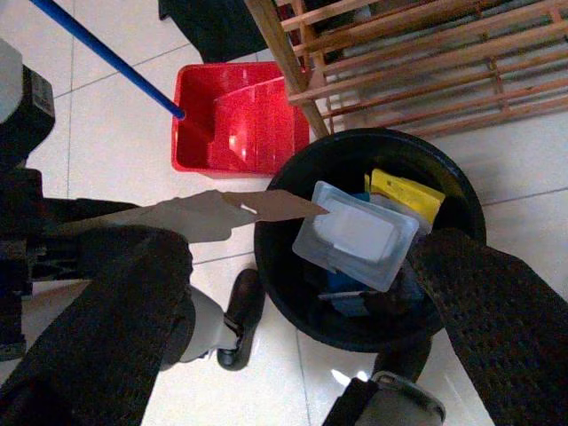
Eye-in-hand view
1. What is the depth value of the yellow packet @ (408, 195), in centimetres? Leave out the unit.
49.9
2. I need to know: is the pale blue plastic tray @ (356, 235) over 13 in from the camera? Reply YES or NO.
YES
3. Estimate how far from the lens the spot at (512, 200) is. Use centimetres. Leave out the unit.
59.3
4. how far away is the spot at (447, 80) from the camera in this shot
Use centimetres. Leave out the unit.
61.8
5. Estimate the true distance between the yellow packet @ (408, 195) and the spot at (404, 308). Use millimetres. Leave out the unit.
165
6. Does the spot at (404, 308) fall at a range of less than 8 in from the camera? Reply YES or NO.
NO
